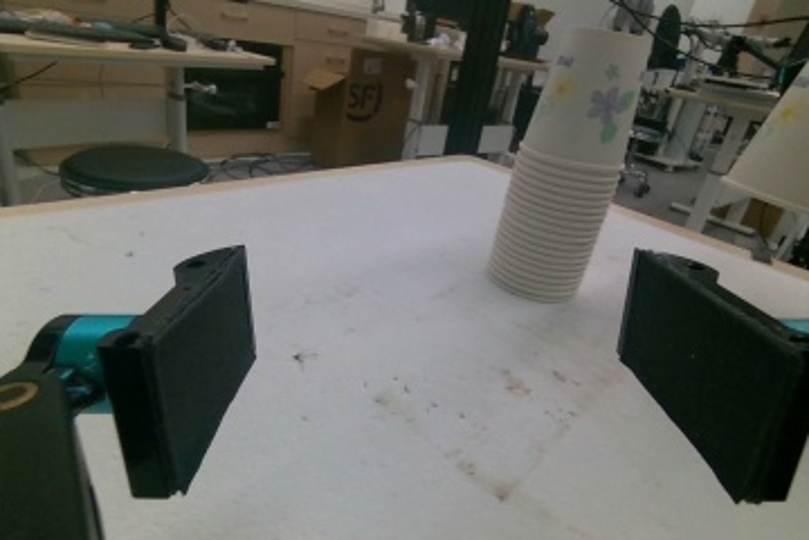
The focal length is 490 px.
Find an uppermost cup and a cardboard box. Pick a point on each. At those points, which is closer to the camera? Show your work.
Uppermost cup: at (580, 124), depth ≈ 30.9 cm
Cardboard box: at (362, 106), depth ≈ 265.6 cm
Comparison: 30.9 < 265.6
Closer to the camera: uppermost cup
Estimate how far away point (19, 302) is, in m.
0.26
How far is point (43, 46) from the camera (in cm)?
120.6
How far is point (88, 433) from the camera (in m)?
0.19
